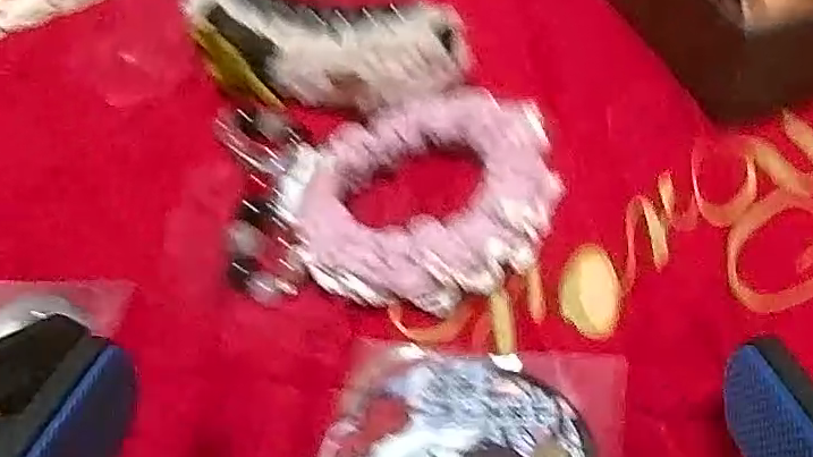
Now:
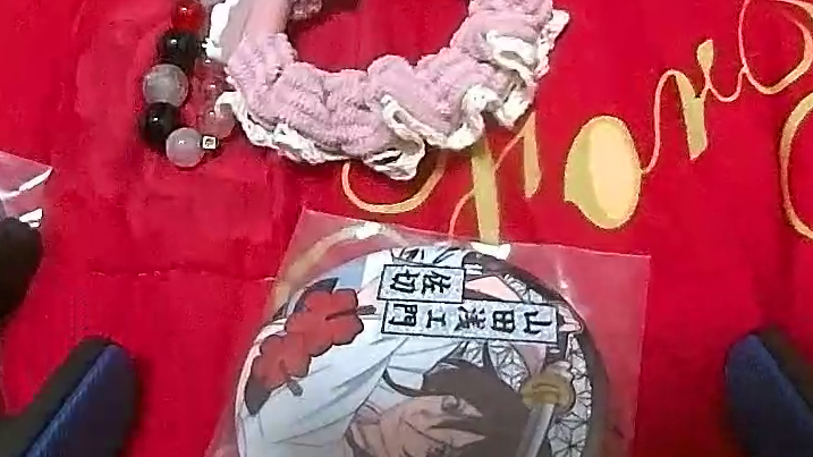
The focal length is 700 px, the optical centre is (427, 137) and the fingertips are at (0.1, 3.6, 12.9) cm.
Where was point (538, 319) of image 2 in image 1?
[542, 409]
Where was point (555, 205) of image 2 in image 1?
[553, 322]
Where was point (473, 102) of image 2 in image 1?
[491, 252]
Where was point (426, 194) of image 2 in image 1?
[458, 324]
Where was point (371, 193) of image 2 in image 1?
[416, 324]
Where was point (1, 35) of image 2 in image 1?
[85, 192]
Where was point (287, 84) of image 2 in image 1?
[346, 241]
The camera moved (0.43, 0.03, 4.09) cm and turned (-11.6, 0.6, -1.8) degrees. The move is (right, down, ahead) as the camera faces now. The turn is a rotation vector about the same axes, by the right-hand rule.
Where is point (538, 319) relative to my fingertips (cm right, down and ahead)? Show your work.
Same point in image 1: (542, 409)
Lens distortion: too large to triangulate
Depth by eye ≈ 10.4 cm
Right of the camera = (x - centre x) × depth / focal length = (538 - 427) × 10.4 / 700 = 1.6 cm
Down from the camera = (y - centre y) × depth / focal length = (319 - 137) × 10.4 / 700 = 2.7 cm
From the fingertips = (right, down, depth) - fingertips = (1.6, 2.7, 10.4) - (0.1, 3.6, 12.9) = (1.5, -0.9, -2.5) cm
Would closing now pinch that exact spot? maybe
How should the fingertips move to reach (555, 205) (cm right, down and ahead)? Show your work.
Same point in image 1: (553, 322)
Lens distortion: too large to triangulate
Depth by eye ≈ 11.9 cm
Right of the camera = (x - centre x) × depth / focal length = (555 - 427) × 11.9 / 700 = 2.2 cm
Down from the camera = (y - centre y) × depth / focal length = (205 - 137) × 11.9 / 700 = 1.2 cm
From the fingertips = (right, down, depth) - fingertips = (2.2, 1.2, 11.9) - (0.1, 3.6, 12.9) = (2.1, -2.4, -1.0) cm
Would closing now pinch that exact spot? no
